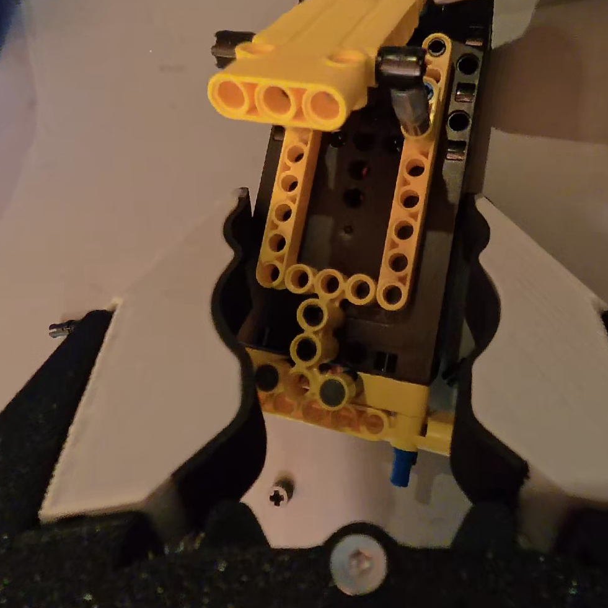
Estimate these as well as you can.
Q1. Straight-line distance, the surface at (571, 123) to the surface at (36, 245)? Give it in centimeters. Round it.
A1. Approximately 20 centimeters.

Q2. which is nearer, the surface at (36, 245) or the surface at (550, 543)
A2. The surface at (550, 543) is closer.

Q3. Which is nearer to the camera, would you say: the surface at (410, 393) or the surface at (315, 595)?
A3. Looks like the surface at (315, 595).

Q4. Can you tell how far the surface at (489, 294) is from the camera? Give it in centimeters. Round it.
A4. It's roughly 10 centimeters from the lens.

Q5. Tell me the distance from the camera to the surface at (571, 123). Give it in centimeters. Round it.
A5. Around 14 centimeters.

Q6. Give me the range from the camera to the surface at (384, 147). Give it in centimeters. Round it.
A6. 13 centimeters from the camera.

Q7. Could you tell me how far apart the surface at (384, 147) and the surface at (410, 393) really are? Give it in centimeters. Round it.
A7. Estimated: 6 centimeters.

